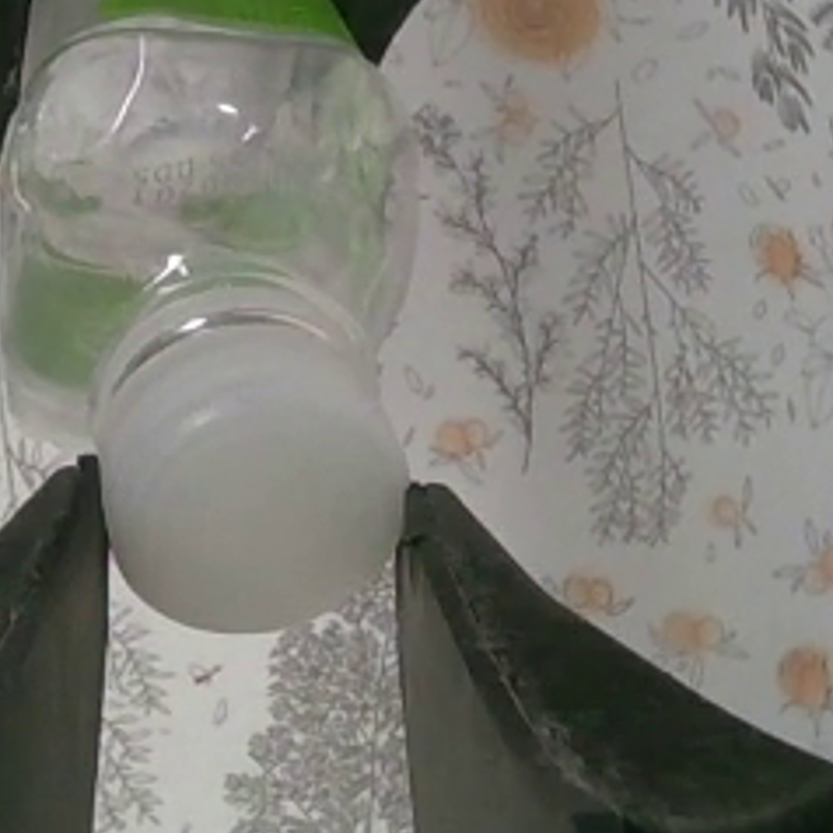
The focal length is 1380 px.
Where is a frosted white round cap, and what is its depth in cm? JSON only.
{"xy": [253, 463], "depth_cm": 13.8}
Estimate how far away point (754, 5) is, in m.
0.48
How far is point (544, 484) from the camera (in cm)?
43.5
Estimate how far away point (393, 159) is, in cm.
18.6
